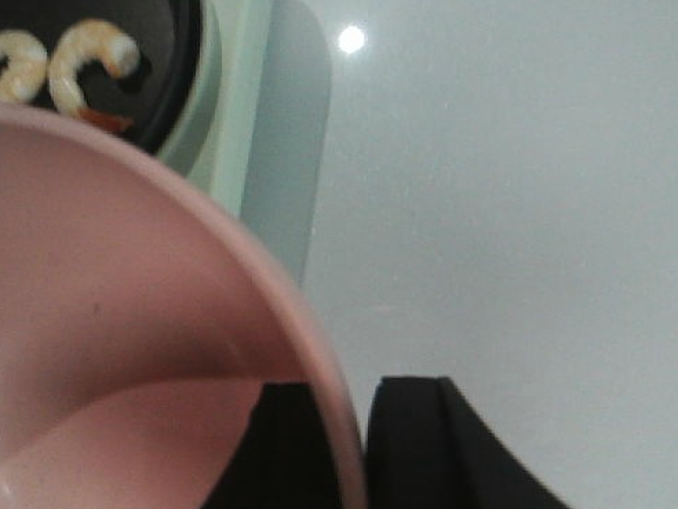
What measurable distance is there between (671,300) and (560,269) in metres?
0.04

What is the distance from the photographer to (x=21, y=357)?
15.5 centimetres

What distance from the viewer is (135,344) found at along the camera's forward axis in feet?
0.51

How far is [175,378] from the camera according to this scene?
156 mm

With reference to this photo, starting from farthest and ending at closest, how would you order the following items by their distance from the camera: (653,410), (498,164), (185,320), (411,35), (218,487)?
1. (411,35)
2. (498,164)
3. (653,410)
4. (185,320)
5. (218,487)

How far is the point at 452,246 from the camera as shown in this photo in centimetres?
28.8

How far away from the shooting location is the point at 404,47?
1.016 ft

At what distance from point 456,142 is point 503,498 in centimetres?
23.2

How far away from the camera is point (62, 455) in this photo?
0.518ft

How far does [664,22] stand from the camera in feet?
0.93

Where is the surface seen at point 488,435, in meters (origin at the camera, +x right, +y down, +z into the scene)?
(0.021, 0.025, 0.095)

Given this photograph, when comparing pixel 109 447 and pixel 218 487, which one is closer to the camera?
pixel 218 487

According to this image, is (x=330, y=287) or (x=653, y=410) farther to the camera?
(x=330, y=287)

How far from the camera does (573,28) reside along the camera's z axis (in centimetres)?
29.2

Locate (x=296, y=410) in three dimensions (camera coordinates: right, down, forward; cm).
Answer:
(-0.6, 2.4, 10.5)

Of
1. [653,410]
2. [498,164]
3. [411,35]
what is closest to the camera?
[653,410]

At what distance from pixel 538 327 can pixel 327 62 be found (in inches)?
6.03

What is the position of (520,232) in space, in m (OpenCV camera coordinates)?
(0.075, -0.009, 0.282)

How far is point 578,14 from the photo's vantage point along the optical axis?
29.3 cm

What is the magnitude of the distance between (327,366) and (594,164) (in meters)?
0.21

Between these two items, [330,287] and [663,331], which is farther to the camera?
[330,287]

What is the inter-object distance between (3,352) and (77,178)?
0.05 m

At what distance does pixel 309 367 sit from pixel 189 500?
61mm
